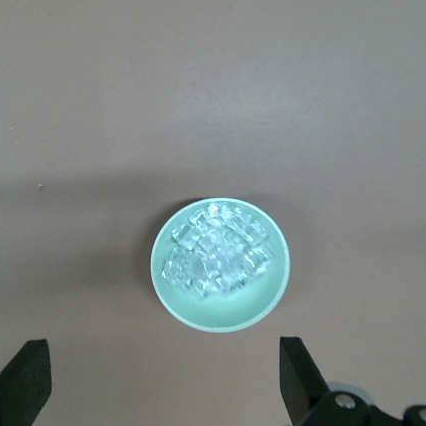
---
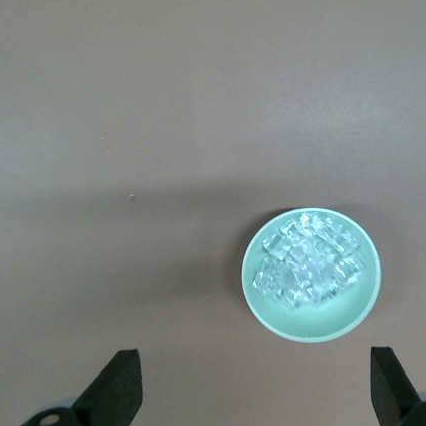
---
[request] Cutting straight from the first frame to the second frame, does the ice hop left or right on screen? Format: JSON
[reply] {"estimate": "right"}
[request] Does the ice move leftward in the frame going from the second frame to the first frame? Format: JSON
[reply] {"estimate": "yes"}
